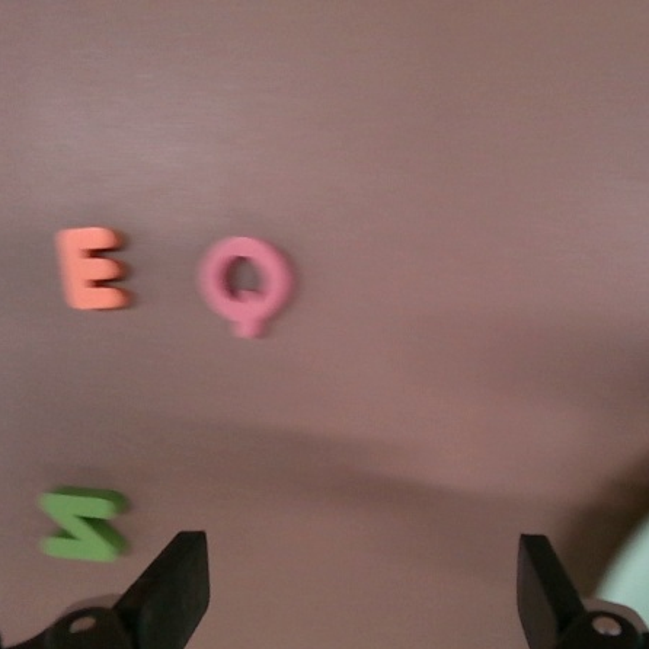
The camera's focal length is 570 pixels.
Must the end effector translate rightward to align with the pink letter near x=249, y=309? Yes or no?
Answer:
No
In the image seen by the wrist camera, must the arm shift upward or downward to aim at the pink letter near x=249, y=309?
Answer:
Up
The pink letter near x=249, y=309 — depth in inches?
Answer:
Around 8.6 inches
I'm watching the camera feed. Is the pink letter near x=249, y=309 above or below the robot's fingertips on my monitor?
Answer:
Above
